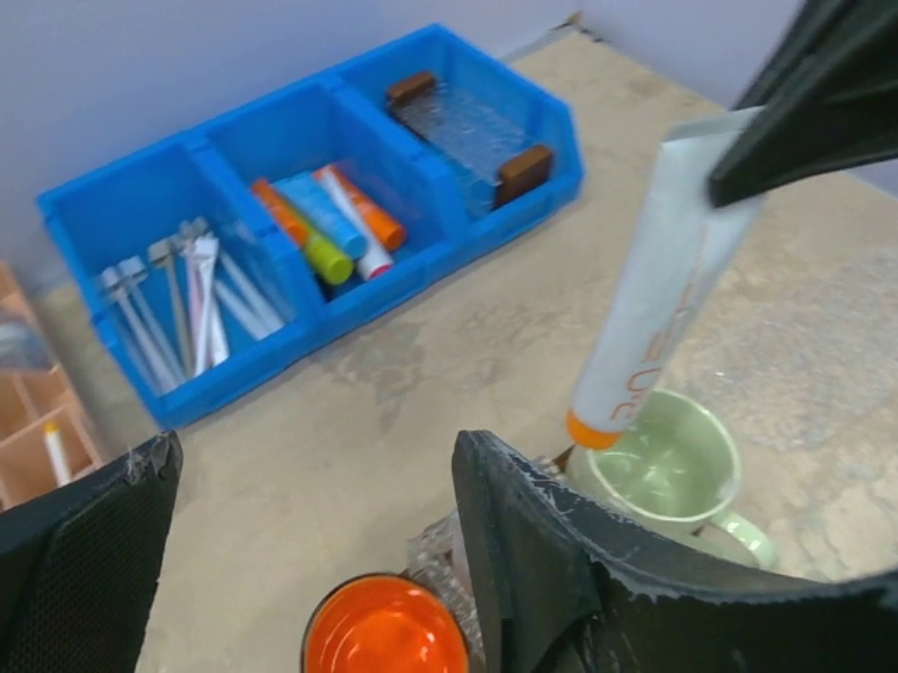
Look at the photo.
Prompt: After a 4 cm push forward along its pointing axis, is the end effector still shy of the pale tube at column 688, row 237? True or false?
Response: true

Prompt: In the approach direction, what's the distance between the fingertips and the orange cup at column 383, row 630?
Response: about 4 cm

Prompt: left or right of the gripper, the pale tube at column 688, row 237?
Response: right

Prompt: How much do the fingers need to go left or right to get in line with the orange cup at column 383, row 630?
Response: right 2 cm

